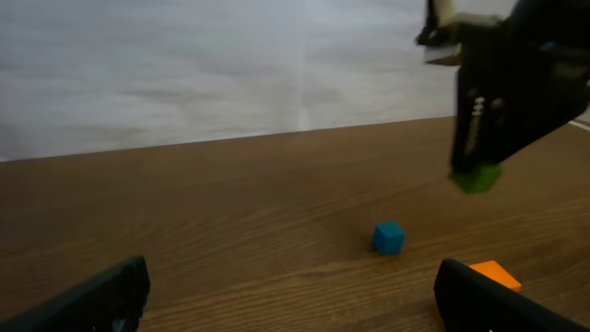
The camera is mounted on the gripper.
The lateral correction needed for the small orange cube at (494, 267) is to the right.
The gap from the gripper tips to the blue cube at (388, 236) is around 27.9 cm.
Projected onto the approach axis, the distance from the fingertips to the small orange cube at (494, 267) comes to 12.8 cm.
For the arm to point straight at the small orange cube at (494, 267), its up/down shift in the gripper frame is 11.6 cm down.
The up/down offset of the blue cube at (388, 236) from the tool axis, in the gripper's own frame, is 15.3 cm down.
